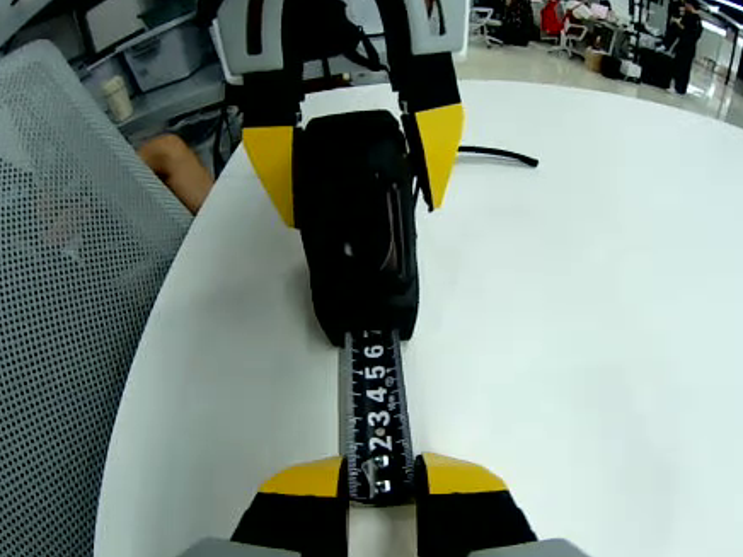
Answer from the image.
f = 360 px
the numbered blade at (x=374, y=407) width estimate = 2.3 cm
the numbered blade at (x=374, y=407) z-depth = 12.6 cm
